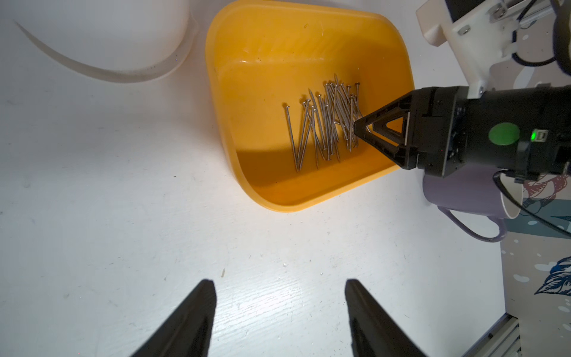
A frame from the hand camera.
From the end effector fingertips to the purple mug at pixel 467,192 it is 35.3 cm.
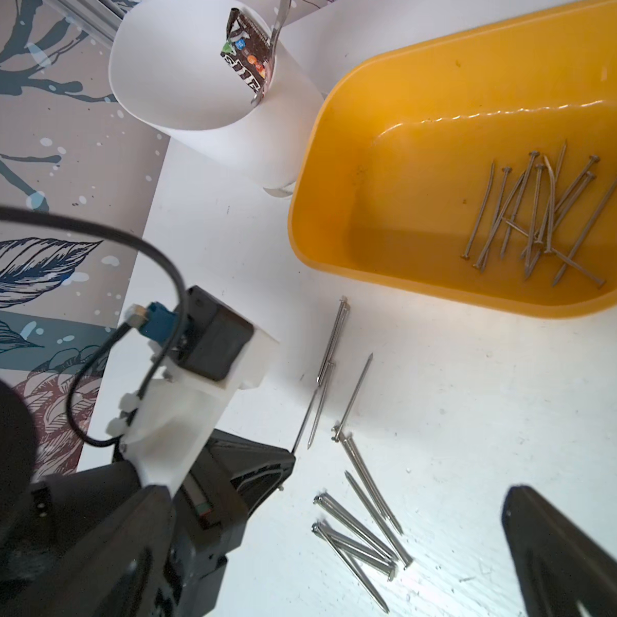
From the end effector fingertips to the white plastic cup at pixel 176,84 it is 36.2 cm.
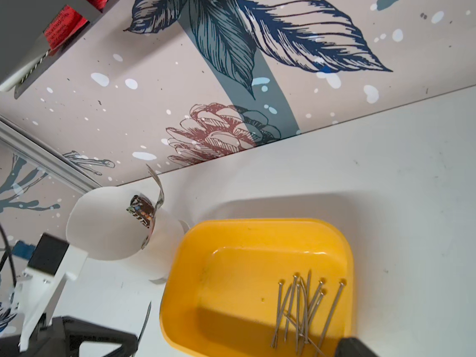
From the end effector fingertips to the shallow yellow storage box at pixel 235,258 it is 34.5 cm.
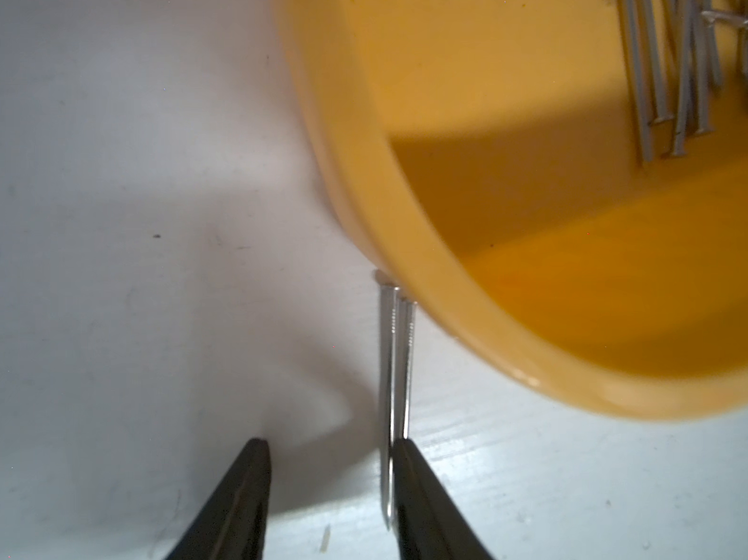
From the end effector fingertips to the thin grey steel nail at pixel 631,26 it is 16.5 cm.
